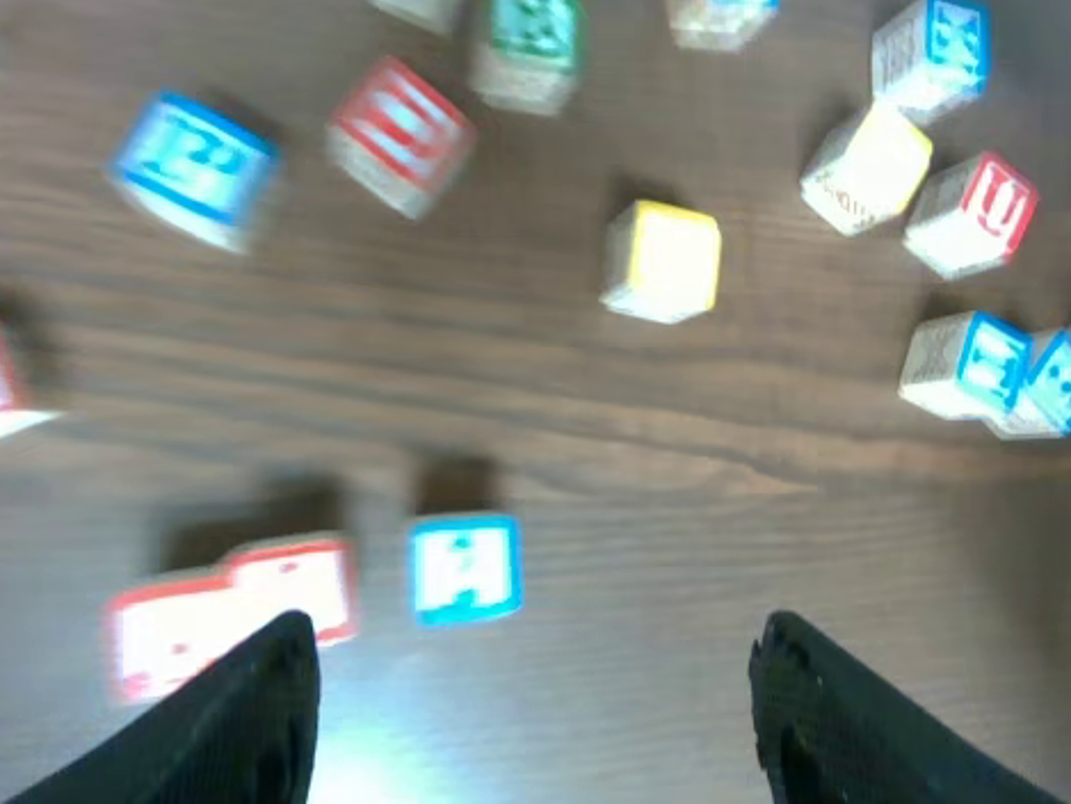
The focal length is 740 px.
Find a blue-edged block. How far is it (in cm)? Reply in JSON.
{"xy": [462, 544], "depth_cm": 22.1}
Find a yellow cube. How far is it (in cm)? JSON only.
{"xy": [665, 243], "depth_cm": 24.7}
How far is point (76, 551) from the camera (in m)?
0.222
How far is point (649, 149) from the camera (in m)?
0.282
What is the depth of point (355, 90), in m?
0.255
